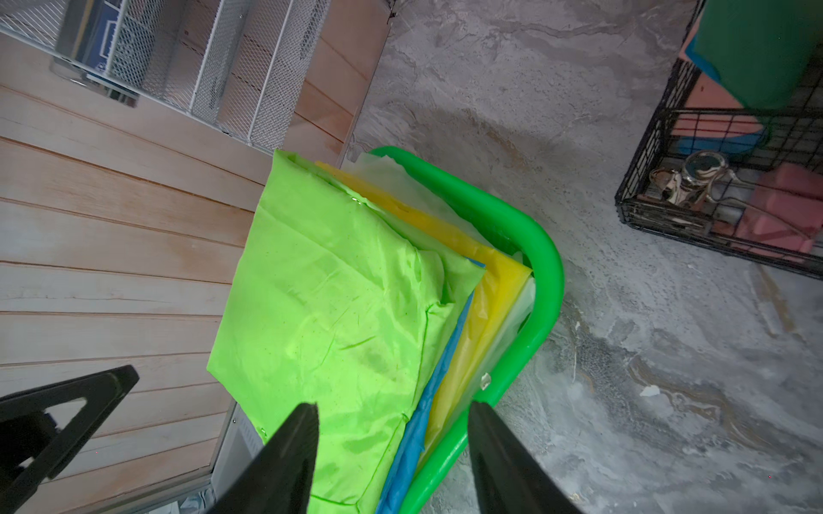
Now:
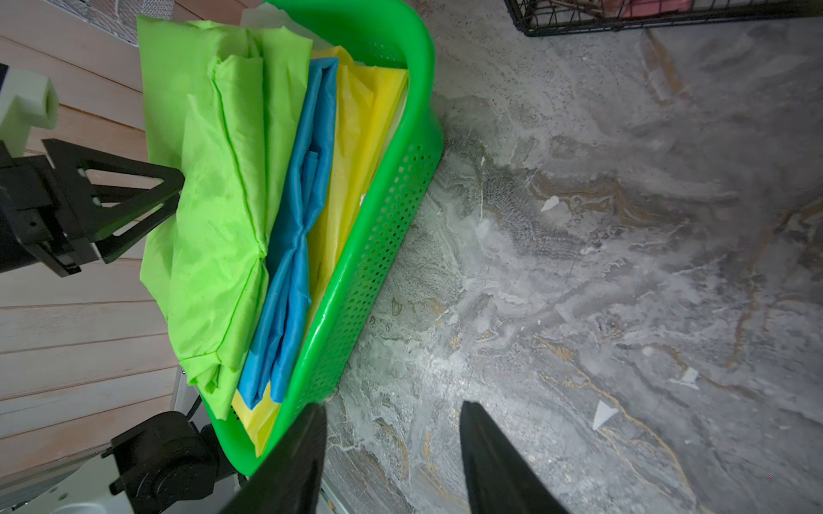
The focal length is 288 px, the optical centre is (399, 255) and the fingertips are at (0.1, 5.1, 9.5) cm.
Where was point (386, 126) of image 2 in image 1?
[509, 315]
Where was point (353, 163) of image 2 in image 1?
[477, 343]
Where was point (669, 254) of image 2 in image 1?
[781, 485]
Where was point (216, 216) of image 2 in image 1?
[369, 385]
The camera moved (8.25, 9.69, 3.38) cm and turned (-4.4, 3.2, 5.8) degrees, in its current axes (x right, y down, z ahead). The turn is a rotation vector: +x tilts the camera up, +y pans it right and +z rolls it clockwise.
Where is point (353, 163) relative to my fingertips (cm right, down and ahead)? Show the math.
In image 1: (477, 343)
Lens distortion: small, but non-square pixels can throw off triangulation
Depth ≈ 19.5 cm
Right of the camera ≈ -3.1 cm
Down from the camera ≈ -5.8 cm
From the fingertips = (right, down, depth) - fingertips = (-3.1, -5.8, 19.5) - (0.1, 5.1, 9.5) = (-3.2, -10.9, 10.0) cm
If I closed now, would that point be between the fingertips? no
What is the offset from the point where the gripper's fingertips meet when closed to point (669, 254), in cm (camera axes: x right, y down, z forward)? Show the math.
In image 1: (781, 485)
Lens distortion: small, but non-square pixels can throw off triangulation
Depth ≈ 17.0 cm
Right of the camera = (x - centre x) · depth / focal length = (669 - 399) · 17.0 / 288 = 15.9 cm
Down from the camera = (y - centre y) · depth / focal length = (254 - 255) · 17.0 / 288 = -0.1 cm
From the fingertips = (right, down, depth) - fingertips = (15.9, -0.1, 17.0) - (0.1, 5.1, 9.5) = (15.8, -5.2, 7.5) cm
If I closed now, would that point be between the fingertips? no
